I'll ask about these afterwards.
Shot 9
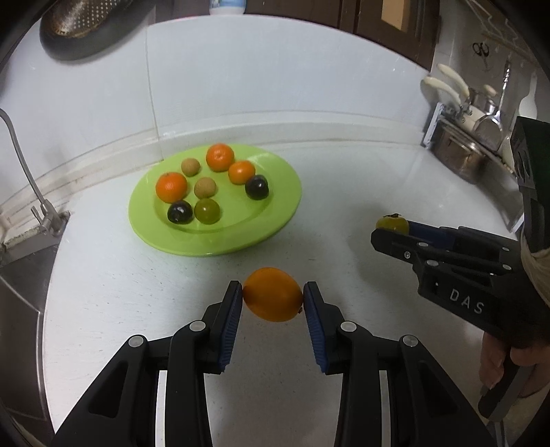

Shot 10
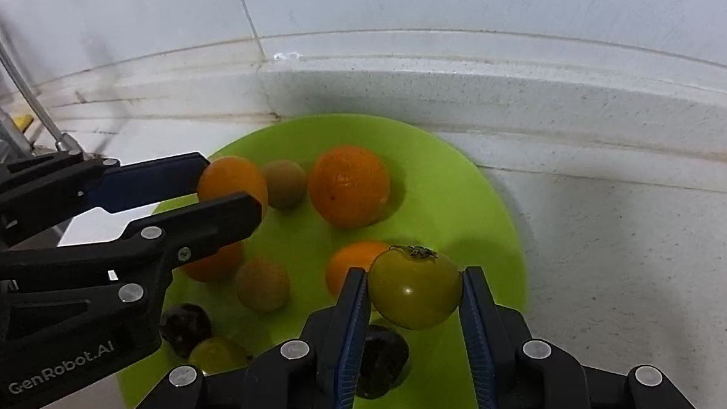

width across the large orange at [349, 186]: 1.6 inches
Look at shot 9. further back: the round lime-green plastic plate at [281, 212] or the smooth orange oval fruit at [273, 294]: The round lime-green plastic plate
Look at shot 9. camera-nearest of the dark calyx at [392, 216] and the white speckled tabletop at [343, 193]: The dark calyx
